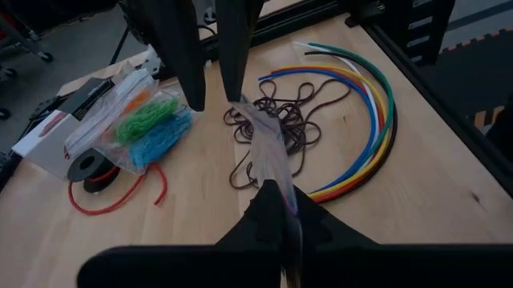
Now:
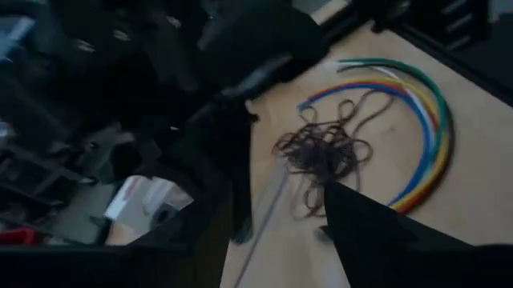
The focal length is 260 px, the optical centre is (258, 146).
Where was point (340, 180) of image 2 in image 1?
[287, 157]
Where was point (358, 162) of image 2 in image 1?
[307, 143]
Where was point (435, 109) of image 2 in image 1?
[385, 108]
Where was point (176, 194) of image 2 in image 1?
[108, 141]
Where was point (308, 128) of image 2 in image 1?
[264, 101]
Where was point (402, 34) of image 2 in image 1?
[372, 33]
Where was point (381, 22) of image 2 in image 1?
[356, 17]
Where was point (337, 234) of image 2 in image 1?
on the gripper
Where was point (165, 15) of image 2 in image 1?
moved
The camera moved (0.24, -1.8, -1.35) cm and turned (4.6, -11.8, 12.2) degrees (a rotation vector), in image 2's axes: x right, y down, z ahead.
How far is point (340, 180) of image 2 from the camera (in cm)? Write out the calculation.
Same point in image 1: (287, 157)
Lens distortion: small
With the camera's turn undone = (287, 157) rotated by (-4.6, 11.8, -12.2) degrees = (347, 166)
Parallax in y = 166 − 180 = -14 px
Pixels from centre = 166 − 146 = 20 px
Depth = (focal length × move down − pixels from centre × move ahead) ÷ parallax = (260 × (-1.8) − 20 × (-1.35)) ÷ (-14) = (-468 − (-27)) ÷ (-14) = -441 ÷ (-14) = 31.5 cm
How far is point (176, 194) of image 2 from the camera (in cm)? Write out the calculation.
Same point in image 1: (108, 141)
Lens distortion: small
With the camera's turn undone = (108, 141) rotated by (-4.6, 11.8, -12.2) degrees = (176, 185)
Parallax in y = 185 − 194 = -9 px, too small to triangulate
Depth by eye ≈ 44.0 cm
